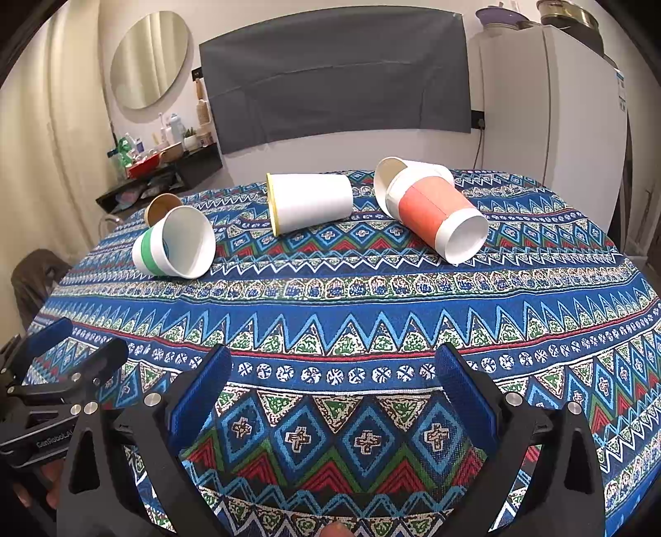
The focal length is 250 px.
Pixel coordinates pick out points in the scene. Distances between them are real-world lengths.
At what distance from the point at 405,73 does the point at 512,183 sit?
763mm

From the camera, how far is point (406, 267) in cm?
21.8

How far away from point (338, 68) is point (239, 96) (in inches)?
17.54

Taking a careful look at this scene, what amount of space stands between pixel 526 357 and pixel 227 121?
1271mm

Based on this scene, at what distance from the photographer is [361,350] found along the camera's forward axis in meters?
0.16

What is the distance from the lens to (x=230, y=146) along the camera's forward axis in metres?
1.03

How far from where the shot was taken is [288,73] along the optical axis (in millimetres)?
803

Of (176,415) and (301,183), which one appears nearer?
(176,415)

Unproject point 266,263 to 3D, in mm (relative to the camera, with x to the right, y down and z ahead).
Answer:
(-64, -11, 250)

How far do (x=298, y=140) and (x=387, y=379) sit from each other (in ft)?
3.59

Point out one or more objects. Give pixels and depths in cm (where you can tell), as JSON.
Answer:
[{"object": "green band", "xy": [148, 253]}, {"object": "orange band", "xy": [434, 215]}, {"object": "brown cup", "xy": [161, 209], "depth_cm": 34.0}]

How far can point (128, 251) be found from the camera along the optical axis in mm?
342

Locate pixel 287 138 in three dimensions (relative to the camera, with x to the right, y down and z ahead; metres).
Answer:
(-0.185, -0.602, 0.993)

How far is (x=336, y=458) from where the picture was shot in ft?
0.35

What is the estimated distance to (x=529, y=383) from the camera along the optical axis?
114 mm

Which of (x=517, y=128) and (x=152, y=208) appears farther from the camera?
(x=517, y=128)

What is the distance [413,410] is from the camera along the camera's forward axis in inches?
4.80

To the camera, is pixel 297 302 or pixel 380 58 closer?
pixel 297 302
